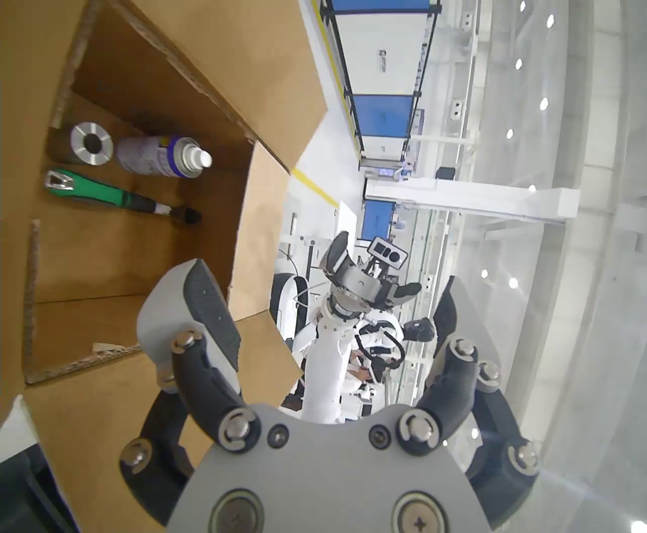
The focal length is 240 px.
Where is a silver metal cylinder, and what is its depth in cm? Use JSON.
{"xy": [90, 143], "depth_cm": 21.4}
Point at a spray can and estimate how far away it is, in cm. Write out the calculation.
Position in the image: (158, 155)
Edge pixels: (162, 175), (165, 137)
Apparent span = sqrt((165 - 162)**2 + (175 - 137)**2) = 38 px
Real span ~ 4.1 cm
Distance from the camera = focal length * real span / apparent span = 240 * 4.1 / 38 = 25.9 cm
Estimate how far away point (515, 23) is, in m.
4.515
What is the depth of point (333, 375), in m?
0.440
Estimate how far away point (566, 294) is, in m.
4.239
